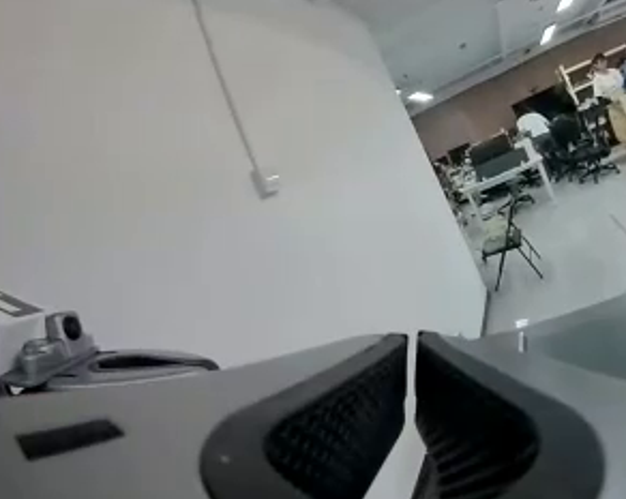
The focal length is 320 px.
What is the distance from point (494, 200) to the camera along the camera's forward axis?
191.85 inches

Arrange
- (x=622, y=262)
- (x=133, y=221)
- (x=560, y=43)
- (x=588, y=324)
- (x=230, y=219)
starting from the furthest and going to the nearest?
(x=560, y=43) → (x=622, y=262) → (x=588, y=324) → (x=230, y=219) → (x=133, y=221)

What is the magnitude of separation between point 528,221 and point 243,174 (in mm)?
4230

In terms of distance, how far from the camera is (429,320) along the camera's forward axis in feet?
5.554

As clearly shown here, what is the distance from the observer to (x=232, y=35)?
1.142 meters

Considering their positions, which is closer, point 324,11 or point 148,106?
point 148,106

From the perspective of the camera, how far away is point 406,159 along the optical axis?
2205mm

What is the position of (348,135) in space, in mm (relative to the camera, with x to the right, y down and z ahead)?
(169, -594, 1643)

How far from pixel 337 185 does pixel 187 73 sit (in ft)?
2.483

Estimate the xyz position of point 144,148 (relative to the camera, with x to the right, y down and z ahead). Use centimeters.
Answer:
(-43.9, -23.4, 80.8)

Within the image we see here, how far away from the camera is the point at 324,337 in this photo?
110.6cm

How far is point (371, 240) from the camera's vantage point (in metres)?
1.508

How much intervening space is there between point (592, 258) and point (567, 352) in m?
1.575

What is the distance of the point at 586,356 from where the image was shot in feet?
3.883

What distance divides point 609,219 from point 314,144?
331.6cm

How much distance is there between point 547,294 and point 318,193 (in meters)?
2.192

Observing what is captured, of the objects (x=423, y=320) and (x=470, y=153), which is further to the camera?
(x=470, y=153)

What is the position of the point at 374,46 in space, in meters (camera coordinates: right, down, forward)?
(0.459, -1.799, 2.488)

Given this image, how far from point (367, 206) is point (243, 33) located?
3.181ft

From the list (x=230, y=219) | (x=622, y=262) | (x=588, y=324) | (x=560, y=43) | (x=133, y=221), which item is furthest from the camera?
(x=560, y=43)

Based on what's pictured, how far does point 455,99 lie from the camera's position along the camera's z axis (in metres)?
4.390

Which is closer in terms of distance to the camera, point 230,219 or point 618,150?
point 230,219

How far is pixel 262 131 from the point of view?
1.158 meters
